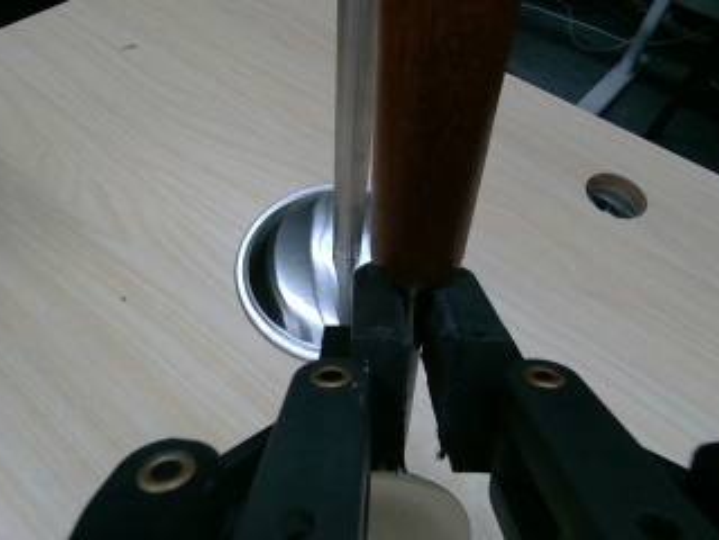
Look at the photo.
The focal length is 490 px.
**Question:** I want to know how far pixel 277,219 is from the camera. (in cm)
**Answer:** about 35.3 cm

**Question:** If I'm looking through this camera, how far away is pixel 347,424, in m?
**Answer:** about 0.062 m

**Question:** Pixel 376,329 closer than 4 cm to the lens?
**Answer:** no

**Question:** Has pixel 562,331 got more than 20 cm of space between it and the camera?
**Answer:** yes

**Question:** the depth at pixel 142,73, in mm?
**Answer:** about 443 mm

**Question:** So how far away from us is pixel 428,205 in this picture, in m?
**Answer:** about 0.084 m

